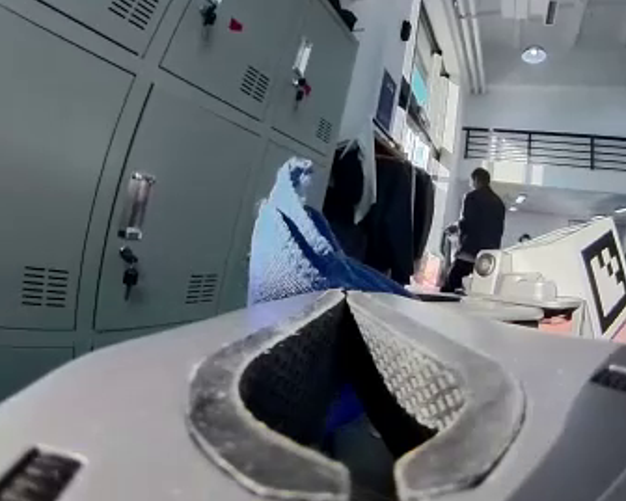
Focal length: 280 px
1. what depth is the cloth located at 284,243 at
4.3 inches.
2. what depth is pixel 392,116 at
80.5 inches.
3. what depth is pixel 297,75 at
24.1 inches.
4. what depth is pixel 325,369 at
4.3 inches.
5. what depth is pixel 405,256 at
58.8 inches.
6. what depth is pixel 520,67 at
144.7 inches.
